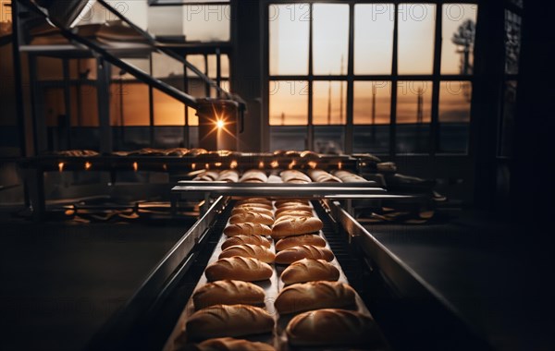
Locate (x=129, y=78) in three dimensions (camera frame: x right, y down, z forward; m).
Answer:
(-3.49, -2.29, 9.11)

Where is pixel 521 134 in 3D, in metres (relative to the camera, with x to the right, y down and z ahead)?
(4.05, -0.68, 6.40)

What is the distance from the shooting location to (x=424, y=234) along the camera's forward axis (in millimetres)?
5508

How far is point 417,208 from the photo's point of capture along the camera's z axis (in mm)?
6234

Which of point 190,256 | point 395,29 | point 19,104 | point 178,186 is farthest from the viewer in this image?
point 395,29

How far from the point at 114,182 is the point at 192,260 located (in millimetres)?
4281

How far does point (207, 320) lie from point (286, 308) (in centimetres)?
29

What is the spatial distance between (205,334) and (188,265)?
58cm

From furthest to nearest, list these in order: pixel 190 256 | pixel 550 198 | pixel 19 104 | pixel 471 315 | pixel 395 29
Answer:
pixel 395 29
pixel 550 198
pixel 19 104
pixel 471 315
pixel 190 256

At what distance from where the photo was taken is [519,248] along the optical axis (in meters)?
4.75

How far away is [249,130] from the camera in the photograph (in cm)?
734

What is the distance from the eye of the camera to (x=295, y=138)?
5028 cm

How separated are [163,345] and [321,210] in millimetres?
1852

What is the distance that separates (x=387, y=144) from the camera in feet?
132

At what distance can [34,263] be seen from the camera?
3943mm

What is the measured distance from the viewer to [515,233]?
5.51m

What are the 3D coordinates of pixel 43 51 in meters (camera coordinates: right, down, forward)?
(-4.62, -2.46, 7.62)

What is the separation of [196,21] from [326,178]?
628 cm

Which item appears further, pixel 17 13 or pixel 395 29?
pixel 395 29

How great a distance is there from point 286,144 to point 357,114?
1365 inches

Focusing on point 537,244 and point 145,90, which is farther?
point 145,90

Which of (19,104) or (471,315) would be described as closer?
(471,315)

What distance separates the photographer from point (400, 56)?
24.3ft
